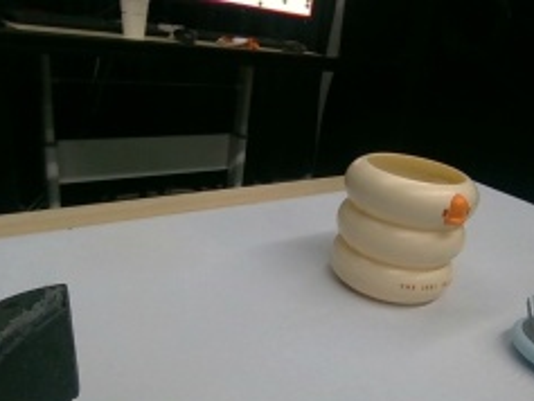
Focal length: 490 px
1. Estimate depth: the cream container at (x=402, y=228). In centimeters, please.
~35.8 centimetres
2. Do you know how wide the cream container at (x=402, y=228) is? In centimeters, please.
~9.8 centimetres
